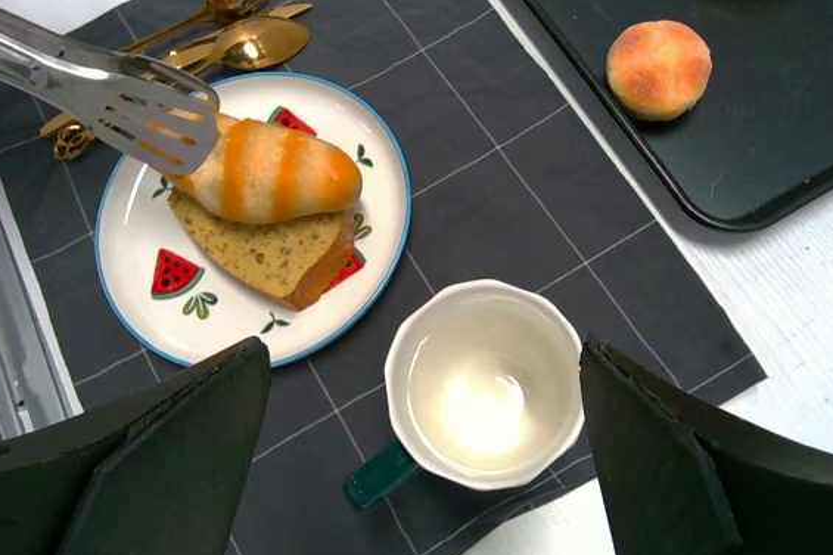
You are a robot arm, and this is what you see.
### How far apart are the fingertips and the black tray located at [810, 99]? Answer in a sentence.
The black tray is located 360 millimeters from the end effector's fingertips.

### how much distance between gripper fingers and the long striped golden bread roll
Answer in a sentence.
The separation between the fingertips and the long striped golden bread roll measures 216 millimeters.

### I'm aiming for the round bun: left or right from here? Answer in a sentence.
From the hand's current position, the round bun is to the right.

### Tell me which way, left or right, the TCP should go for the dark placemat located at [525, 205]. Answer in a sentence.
From the hand's current position, the dark placemat located at [525, 205] is to the right.

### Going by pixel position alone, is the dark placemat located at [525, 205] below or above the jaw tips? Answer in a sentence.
The dark placemat located at [525, 205] appears above the jaw tips in the picture.

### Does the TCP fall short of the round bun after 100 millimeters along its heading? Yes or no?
Yes.

